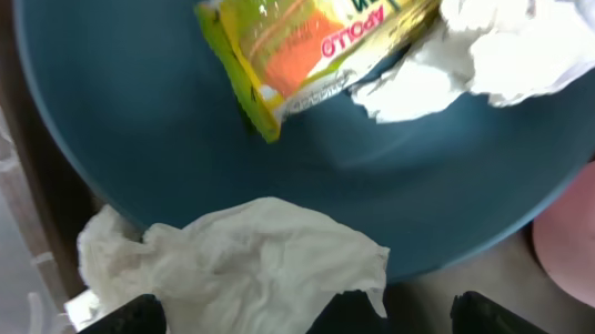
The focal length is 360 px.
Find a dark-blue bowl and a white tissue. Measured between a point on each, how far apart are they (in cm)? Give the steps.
Dark-blue bowl: pixel (434, 182), depth ≈ 13.4 cm
White tissue: pixel (244, 273), depth ≈ 9.1 cm
Difference in the image plane ≈ 6.7 cm
Depth difference = 13.4 − 9.1 = 4.3 cm
Distance = √(difference in the image plane² + depth difference²) = √(6.7² + 4.3²) = 8.0 cm
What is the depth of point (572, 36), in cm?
11.3
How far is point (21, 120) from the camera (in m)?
0.15
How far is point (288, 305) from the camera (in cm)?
8.9
